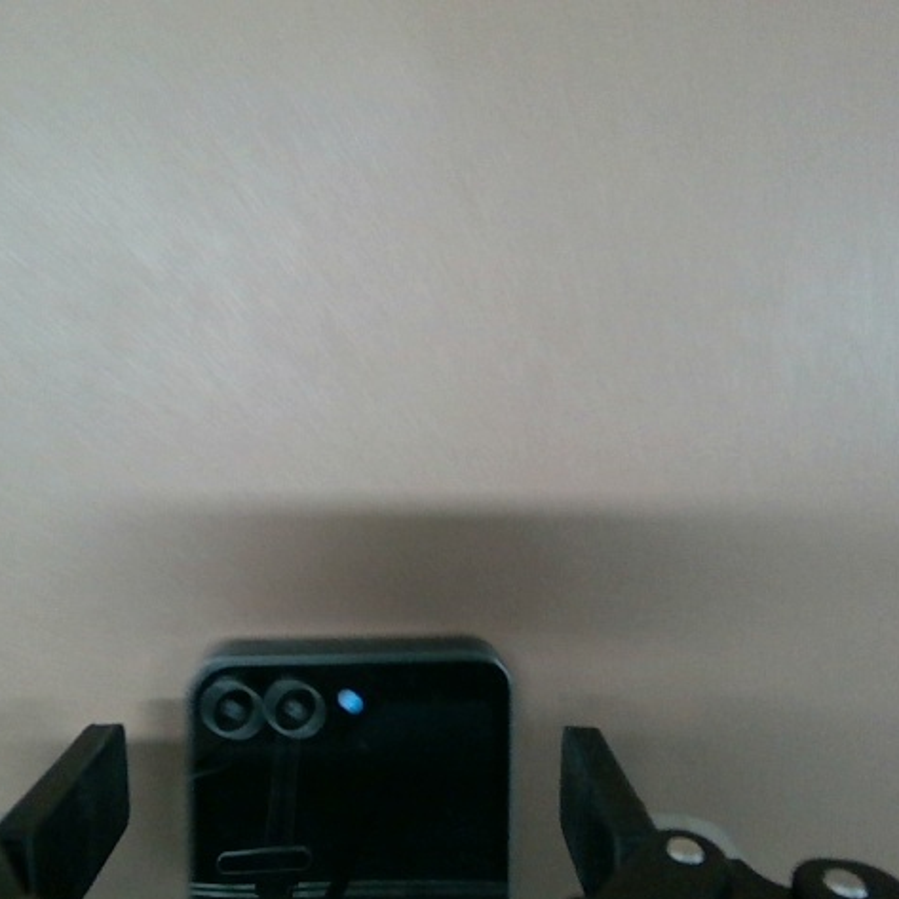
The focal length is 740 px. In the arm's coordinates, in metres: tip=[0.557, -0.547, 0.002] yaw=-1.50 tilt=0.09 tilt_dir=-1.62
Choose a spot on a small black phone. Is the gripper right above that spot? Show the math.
Small black phone: at (350, 761)
Where the gripper would land: (345, 742)
Error right in the picture ≈ 0.001 m
Error up in the picture ≈ -0.004 m
Picture right, in the arm's axes = (cos(yaw), sin(yaw)) = (cos(-1.50), sin(-1.50)) = (0.071, -0.997)
Picture up, in the arm's axes = (-sin(yaw), cos(yaw)) = (0.997, 0.071)
Move = error right × picture right + error up × picture up = 0.001 × (0.071, -0.997) + (-0.004) × (0.997, 0.071) = (-0.004, -0.001) m
Target = tip + move = (0.557, -0.547) + (-0.004, -0.001) = (0.553, -0.548) m
Distance to move = √((-0.004)² + (-0.001)²) = 0.004 m
Lined up (within 0.02 m)? 0.004 < 0.02, so yes
